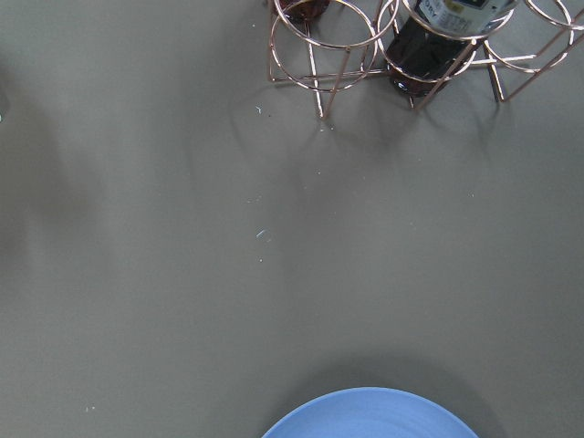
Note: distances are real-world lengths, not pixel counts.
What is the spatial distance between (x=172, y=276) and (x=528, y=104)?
1.186 ft

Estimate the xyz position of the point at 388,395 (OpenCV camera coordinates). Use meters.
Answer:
(0.073, 0.132, 0.322)

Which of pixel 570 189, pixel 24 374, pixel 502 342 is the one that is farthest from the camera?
pixel 570 189

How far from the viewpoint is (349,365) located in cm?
34.3

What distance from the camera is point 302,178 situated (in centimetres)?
37.1

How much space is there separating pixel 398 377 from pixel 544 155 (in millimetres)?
242

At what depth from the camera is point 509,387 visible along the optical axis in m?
0.348

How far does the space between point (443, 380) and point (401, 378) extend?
0.035 meters

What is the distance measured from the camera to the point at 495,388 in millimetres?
347

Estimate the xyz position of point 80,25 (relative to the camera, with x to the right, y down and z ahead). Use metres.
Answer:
(-0.192, -0.178, 0.383)

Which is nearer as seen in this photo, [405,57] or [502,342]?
[405,57]

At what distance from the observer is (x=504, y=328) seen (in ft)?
1.173

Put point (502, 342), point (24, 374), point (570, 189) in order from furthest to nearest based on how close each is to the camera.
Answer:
1. point (570, 189)
2. point (502, 342)
3. point (24, 374)

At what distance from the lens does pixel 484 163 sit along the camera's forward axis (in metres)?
0.385

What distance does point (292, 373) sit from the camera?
0.338m

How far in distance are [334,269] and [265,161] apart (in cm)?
11.1

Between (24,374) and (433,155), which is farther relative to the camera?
(433,155)

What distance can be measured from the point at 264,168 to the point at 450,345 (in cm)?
21.6

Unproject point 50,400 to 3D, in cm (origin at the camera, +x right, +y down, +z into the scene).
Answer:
(-18.4, 13.6, 32.2)

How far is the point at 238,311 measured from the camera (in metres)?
0.345

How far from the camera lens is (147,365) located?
13.07 inches

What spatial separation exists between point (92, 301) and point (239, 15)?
0.933 feet
